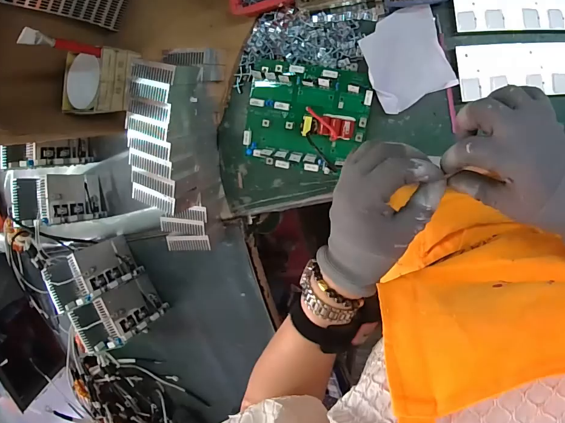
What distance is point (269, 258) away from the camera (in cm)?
106.2

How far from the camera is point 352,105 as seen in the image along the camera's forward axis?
538 millimetres

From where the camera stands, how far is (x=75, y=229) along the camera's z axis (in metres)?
0.780

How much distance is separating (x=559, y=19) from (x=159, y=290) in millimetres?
894

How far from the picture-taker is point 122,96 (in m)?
0.590

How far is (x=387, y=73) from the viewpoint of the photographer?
49.5cm

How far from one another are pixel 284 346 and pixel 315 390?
0.195 feet

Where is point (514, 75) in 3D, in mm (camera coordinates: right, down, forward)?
(334, -205, 446)

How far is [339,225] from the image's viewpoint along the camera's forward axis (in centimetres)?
30.6

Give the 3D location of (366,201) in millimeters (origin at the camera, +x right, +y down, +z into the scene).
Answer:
(64, -7, 278)

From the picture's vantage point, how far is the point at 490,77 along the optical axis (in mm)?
459

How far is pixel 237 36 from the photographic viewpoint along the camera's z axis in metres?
0.551

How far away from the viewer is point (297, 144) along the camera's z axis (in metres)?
0.570

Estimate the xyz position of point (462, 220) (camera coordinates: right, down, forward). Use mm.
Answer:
(207, 12, 398)
